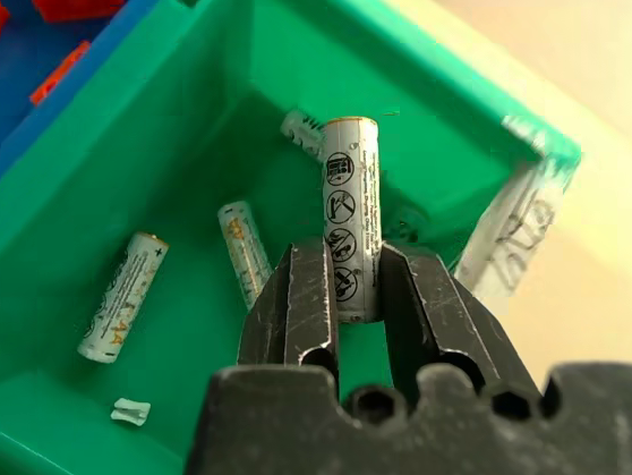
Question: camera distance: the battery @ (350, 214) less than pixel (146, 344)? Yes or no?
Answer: Yes.

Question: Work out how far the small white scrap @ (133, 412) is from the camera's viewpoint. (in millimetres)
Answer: ~173 millimetres.

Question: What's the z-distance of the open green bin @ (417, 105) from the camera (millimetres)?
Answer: ~145 millimetres.

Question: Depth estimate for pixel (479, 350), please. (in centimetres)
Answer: ~6.5 centimetres.

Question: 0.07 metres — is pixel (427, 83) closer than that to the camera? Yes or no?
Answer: No.

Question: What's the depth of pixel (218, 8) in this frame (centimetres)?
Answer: ~13.0 centimetres.

